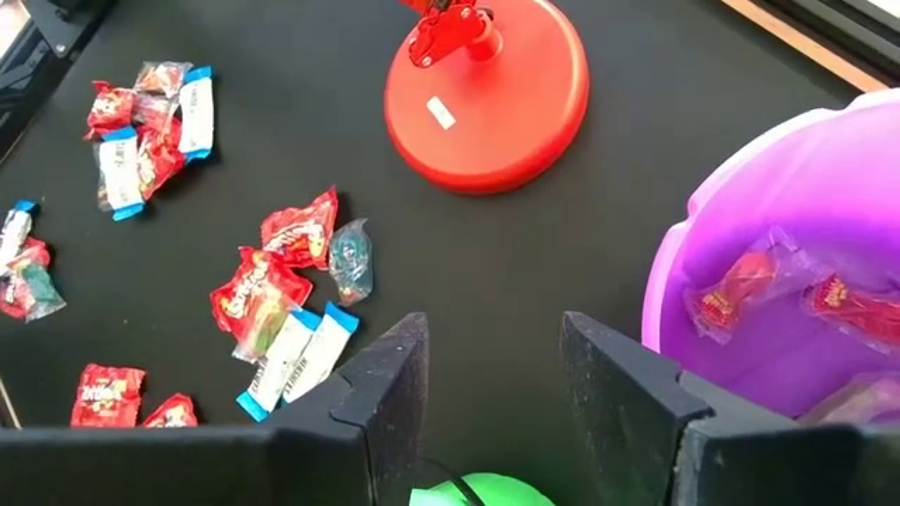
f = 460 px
Give me the range from the camera to the red sweet near (x=298, y=229).
1) 755 mm
2) 359 mm
3) 1590 mm
4) 3347 mm
2
What planar nudge makes the fingers point straight at the red candy near (x=173, y=415)?
1) left: 259 mm, down: 213 mm
2) right: 259 mm, down: 213 mm
3) left: 259 mm, up: 213 mm
4) right: 259 mm, up: 213 mm
1
Would the gripper have to move left or right to meet the red sweet near (x=298, y=229)?
1) right
2) left
2
Is the gripper going to be short of the red candy near (x=173, y=415) even after moving 400 mm in the direction it points?
1) No
2) Yes
1
